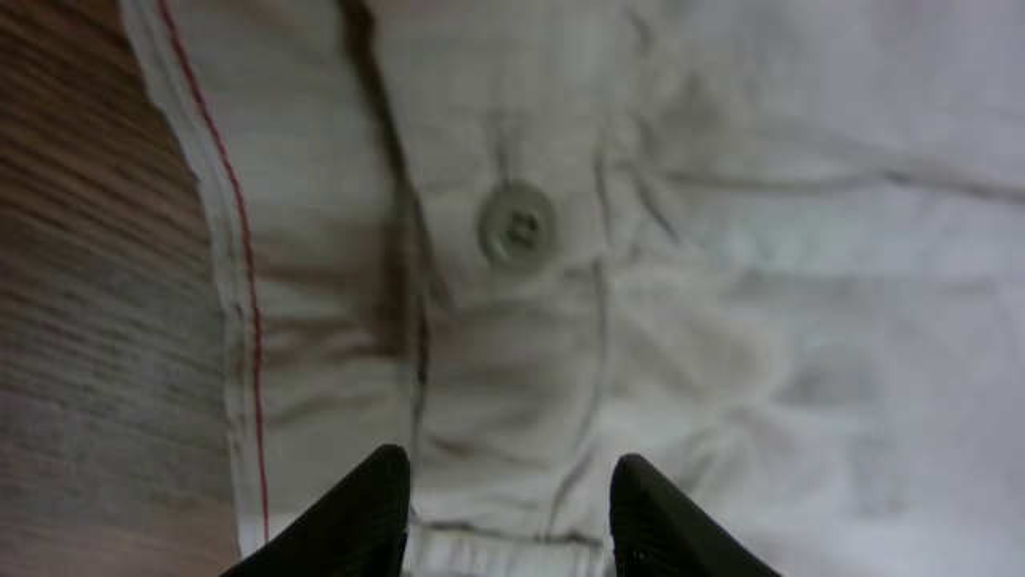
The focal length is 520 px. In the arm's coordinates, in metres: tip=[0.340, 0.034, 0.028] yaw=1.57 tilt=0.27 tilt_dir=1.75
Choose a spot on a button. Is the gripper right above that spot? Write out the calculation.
Button: at (519, 225)
Going straight down, the gripper lands at: (469, 366)
Error right in the image ≈ 0.013 m
Error up in the image ≈ 0.035 m
Image right, in the arm's axes = (cos(yaw), sin(yaw)) = (cos(1.57), sin(1.57)) = (0.001, 1.000)
Image up, in the arm's axes = (-sin(yaw), cos(yaw)) = (-1.000, 0.001)
Move = error right × image right + error up × image up = 0.013 × (0.001, 1.000) + 0.035 × (-1.000, 0.001) = (-0.035, 0.013) m
Target = tip + move = (0.340, 0.034) + (-0.035, 0.013) = (0.305, 0.047) m
Distance to move = √((-0.035)² + 0.013²) = 0.037 m
Lined up (within 0.02 m)? 0.037 ≥ 0.02, so no
